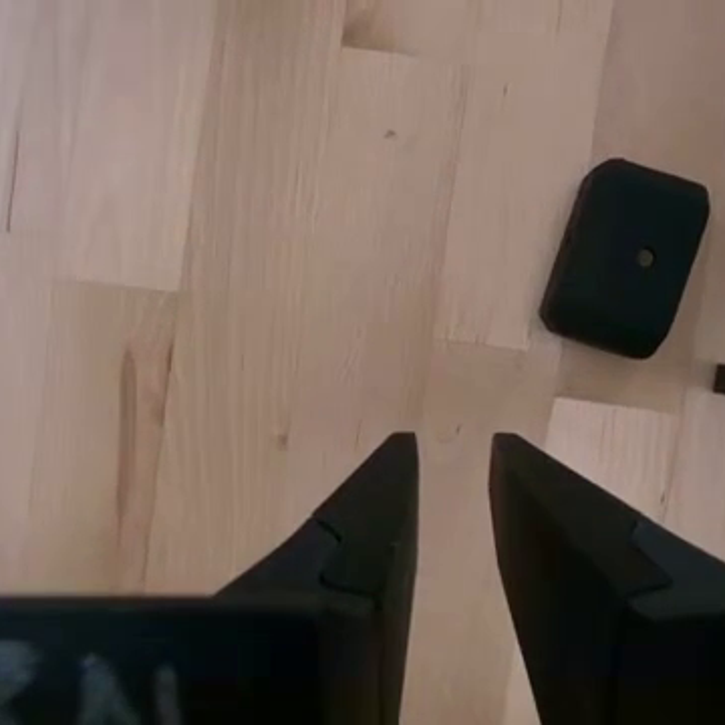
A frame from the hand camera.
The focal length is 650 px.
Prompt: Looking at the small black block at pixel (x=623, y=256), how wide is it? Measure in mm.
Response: roughly 43mm

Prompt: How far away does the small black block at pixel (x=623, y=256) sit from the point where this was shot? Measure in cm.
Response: 21.3cm or so.

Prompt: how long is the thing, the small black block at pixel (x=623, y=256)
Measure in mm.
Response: About 63mm, I think.

